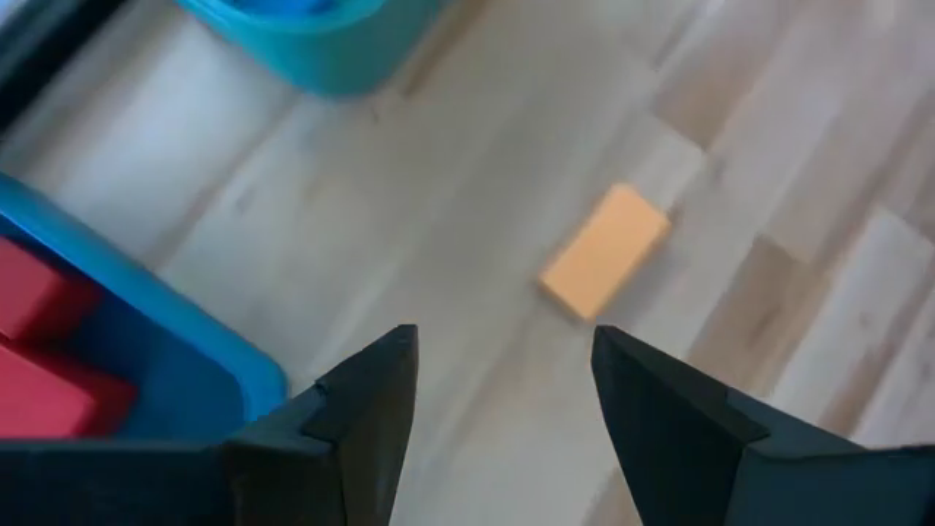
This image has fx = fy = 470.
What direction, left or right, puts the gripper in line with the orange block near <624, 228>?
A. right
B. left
A. right
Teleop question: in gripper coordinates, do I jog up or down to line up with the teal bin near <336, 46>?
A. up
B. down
A. up
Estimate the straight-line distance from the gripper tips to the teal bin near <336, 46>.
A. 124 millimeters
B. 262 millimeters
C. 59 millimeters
A. 124 millimeters
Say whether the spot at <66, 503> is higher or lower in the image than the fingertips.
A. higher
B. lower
B. lower
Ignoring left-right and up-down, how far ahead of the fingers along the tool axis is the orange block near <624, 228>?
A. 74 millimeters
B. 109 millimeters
B. 109 millimeters
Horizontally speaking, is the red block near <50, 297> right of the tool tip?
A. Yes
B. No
B. No
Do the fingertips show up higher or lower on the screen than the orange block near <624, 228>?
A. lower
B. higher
A. lower
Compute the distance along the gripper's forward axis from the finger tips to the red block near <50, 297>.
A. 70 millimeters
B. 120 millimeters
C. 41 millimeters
A. 70 millimeters
